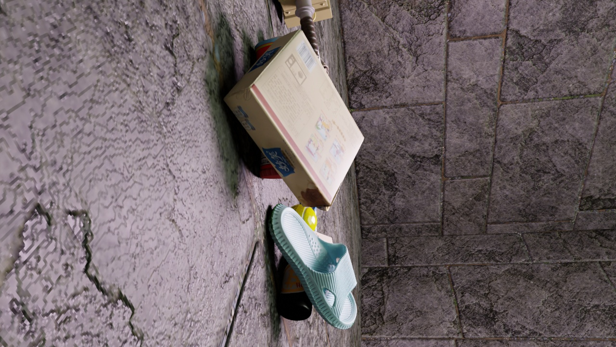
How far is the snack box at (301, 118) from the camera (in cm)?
63.8
